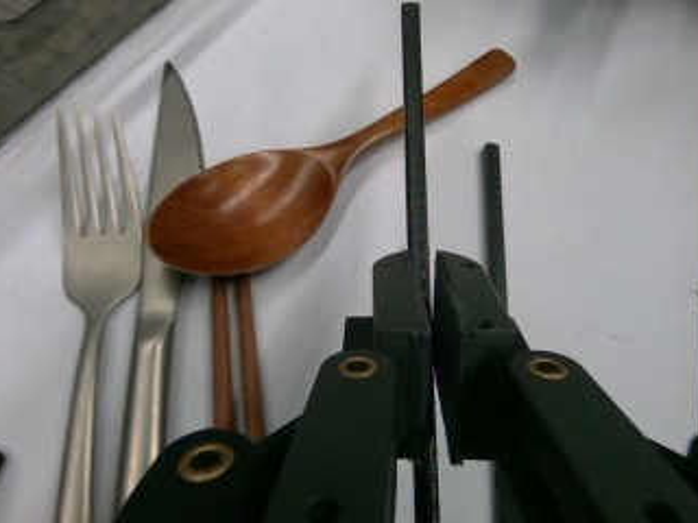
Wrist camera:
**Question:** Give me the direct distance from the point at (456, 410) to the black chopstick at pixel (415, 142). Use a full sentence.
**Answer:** Going straight from the point at (456, 410) to the black chopstick at pixel (415, 142) covers 2.6 inches.

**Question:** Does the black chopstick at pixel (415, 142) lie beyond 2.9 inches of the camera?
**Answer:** yes

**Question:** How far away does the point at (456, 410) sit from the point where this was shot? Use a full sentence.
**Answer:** The point at (456, 410) is at a depth of 3.1 inches.

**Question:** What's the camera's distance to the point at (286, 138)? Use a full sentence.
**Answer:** The photo places the point at (286, 138) at a depth of 7.6 inches.

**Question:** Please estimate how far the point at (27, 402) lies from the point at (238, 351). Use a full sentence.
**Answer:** The straight-line distance between the point at (27, 402) and the point at (238, 351) is 2.3 inches.

